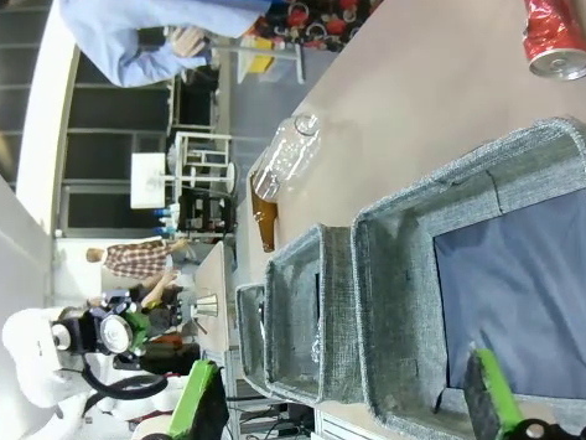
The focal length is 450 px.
1. What's the range from the camera to point (x=192, y=238)? Roughly is fine. Don't use digits.
two hundred ten inches
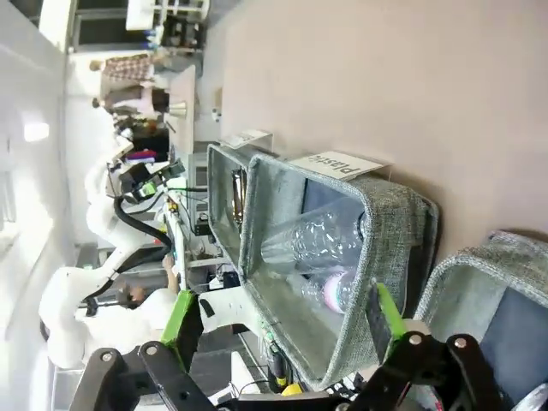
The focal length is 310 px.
2. What's the range from the camera to point (x=372, y=311)? Roughly is fine. Don't use digits.
five inches
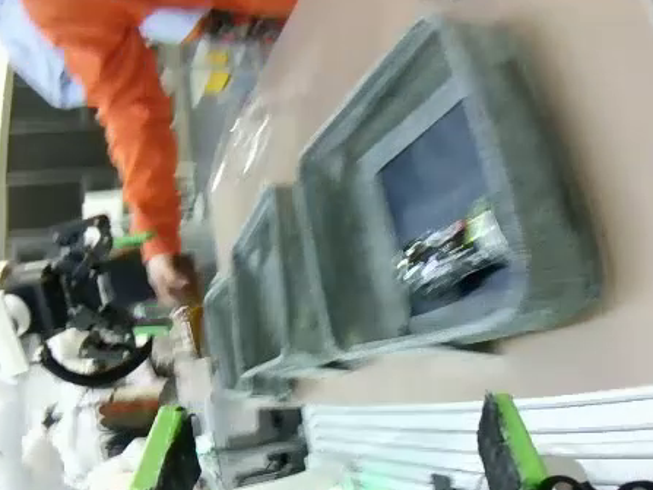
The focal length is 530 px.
3. What's the range from the camera to point (x=78, y=127)? Roughly is fine. Don't use digits.
two hundred thirty-five inches
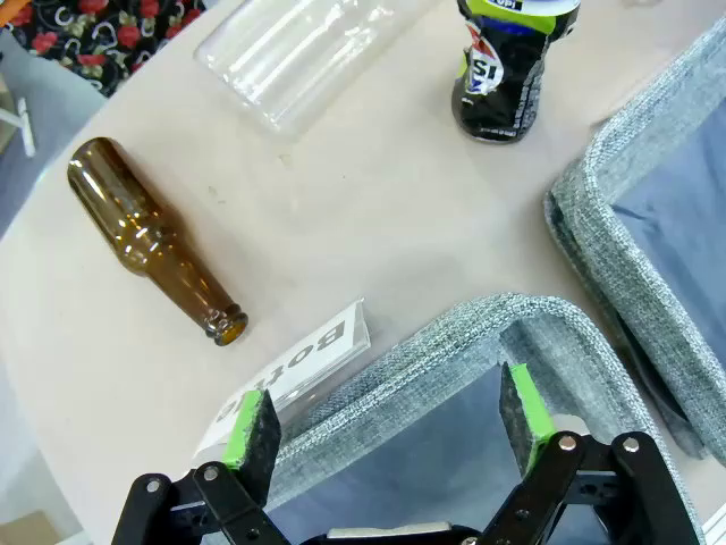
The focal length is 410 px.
4. What's the range from the camera to point (x=484, y=199)? Roughly is fine. Don't use digits.
ten inches
